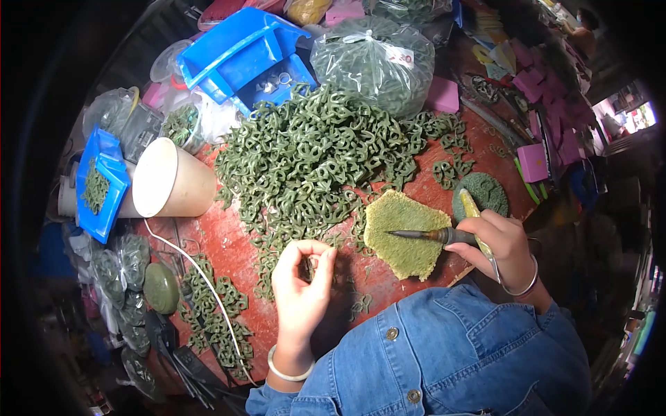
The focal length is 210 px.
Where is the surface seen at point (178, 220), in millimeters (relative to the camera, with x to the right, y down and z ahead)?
(-327, 5, 331)

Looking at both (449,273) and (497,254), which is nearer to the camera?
(497,254)

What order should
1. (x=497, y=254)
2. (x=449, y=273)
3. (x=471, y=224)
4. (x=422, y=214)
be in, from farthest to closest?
(x=449, y=273), (x=422, y=214), (x=471, y=224), (x=497, y=254)

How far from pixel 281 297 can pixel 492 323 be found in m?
0.237

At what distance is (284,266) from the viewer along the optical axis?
0.229 m

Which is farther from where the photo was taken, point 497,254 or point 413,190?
point 413,190

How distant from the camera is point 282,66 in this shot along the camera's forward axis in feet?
1.024

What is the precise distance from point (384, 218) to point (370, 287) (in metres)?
0.109

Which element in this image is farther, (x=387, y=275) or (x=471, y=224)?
(x=387, y=275)

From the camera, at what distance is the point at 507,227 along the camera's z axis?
0.196 metres

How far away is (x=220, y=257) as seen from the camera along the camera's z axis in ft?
1.031

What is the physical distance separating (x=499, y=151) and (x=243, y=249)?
0.485 meters

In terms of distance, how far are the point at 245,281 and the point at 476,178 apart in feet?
1.337

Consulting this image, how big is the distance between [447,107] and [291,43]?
27.6 cm

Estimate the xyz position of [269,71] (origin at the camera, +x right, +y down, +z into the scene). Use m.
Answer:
(-0.137, -0.273, 0.311)

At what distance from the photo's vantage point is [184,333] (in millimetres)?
305

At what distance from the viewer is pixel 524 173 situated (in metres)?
0.282

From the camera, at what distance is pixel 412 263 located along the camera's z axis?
263 mm

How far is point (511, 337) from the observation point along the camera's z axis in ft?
0.487

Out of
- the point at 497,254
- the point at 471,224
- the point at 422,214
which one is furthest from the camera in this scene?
the point at 422,214

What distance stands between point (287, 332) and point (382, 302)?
14.8 centimetres

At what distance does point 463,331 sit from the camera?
178 millimetres

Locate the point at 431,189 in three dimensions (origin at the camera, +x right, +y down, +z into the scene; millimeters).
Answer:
(138, -45, 312)
